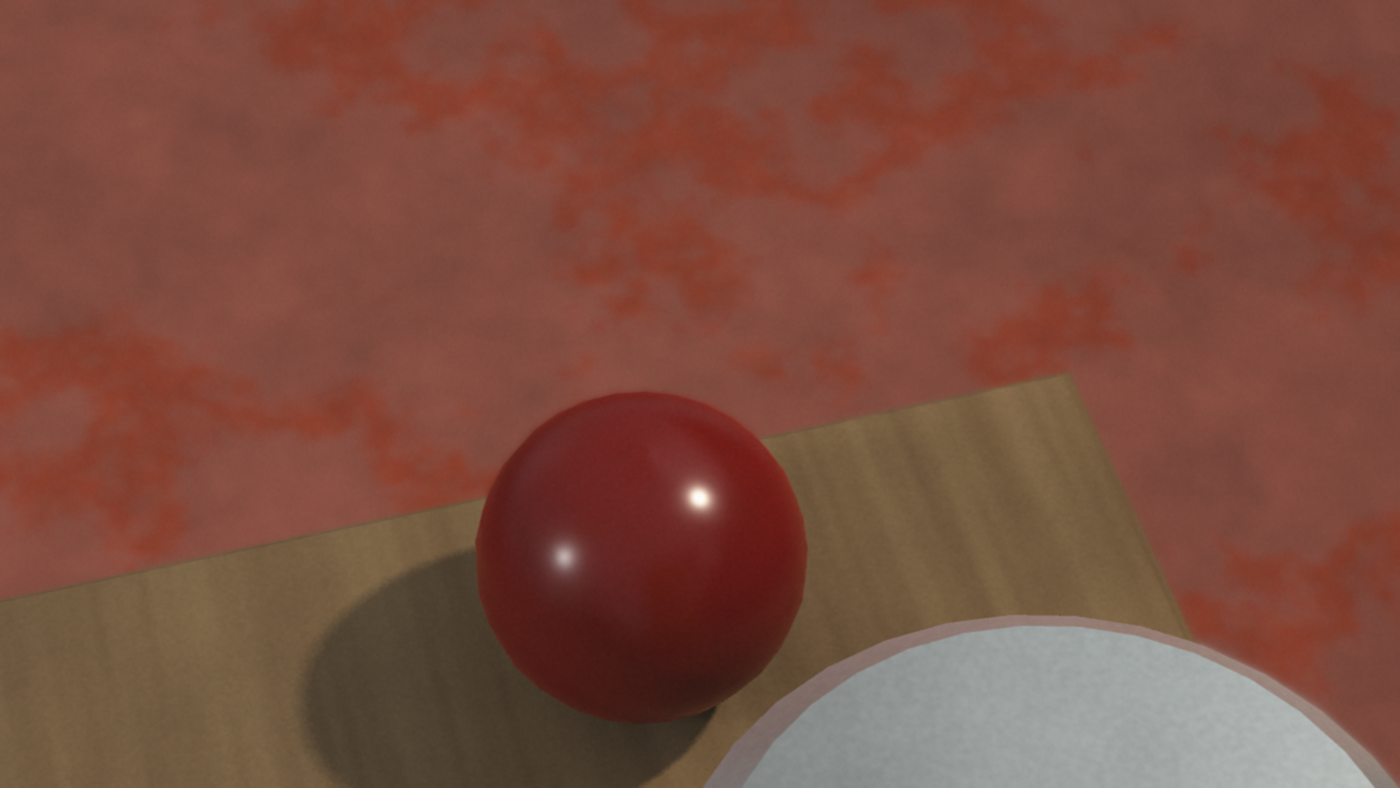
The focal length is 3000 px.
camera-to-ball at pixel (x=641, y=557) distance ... 0.37 metres
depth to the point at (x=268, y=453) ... 1.42 metres
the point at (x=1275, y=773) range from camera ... 0.25 metres
